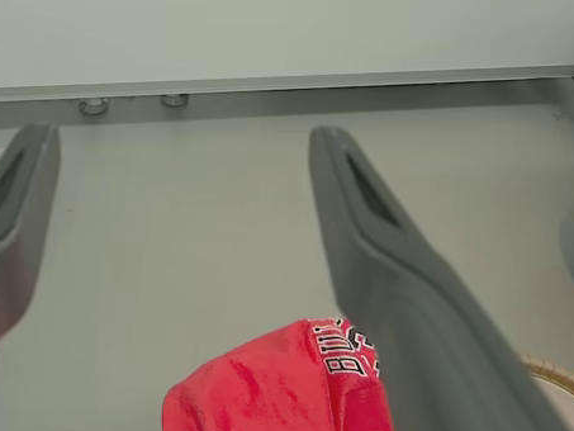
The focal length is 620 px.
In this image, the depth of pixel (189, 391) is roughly 0.397 m.
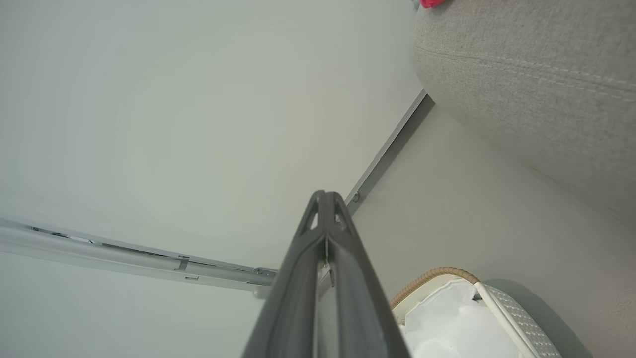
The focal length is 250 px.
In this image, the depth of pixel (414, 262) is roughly 0.595 m.
